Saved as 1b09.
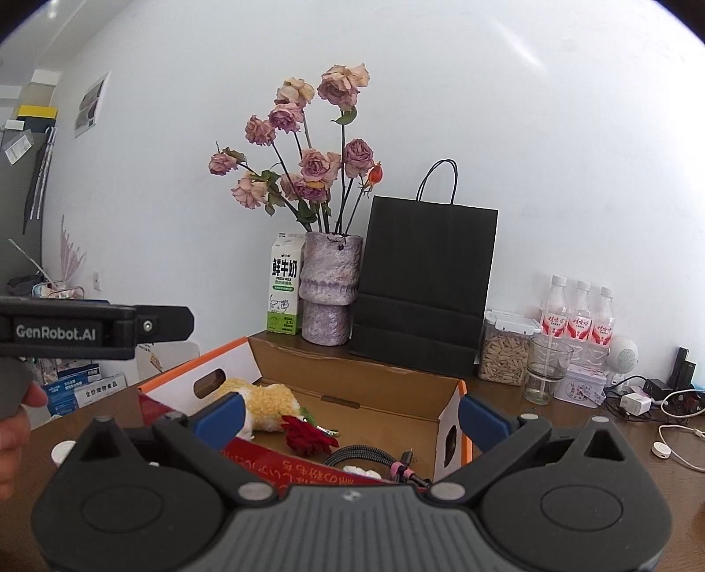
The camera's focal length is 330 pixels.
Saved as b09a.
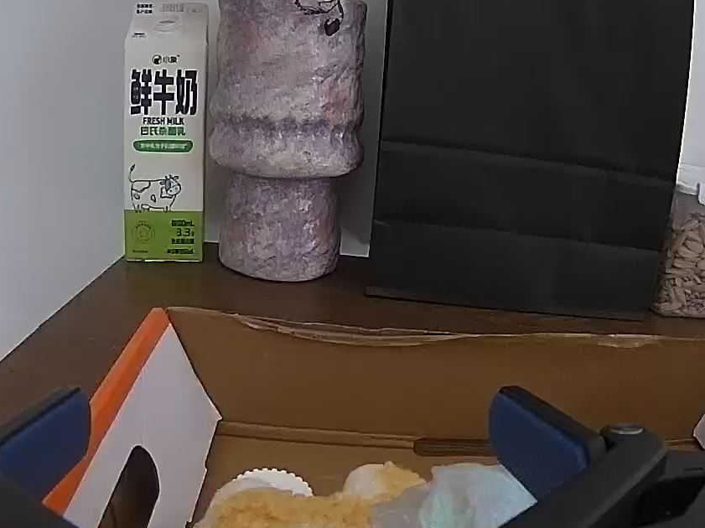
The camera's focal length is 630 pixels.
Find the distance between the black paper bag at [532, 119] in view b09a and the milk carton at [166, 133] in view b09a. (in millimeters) 306mm
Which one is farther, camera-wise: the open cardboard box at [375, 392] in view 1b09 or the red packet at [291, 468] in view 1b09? The open cardboard box.
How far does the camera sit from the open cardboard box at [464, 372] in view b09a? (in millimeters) 300mm from the camera.
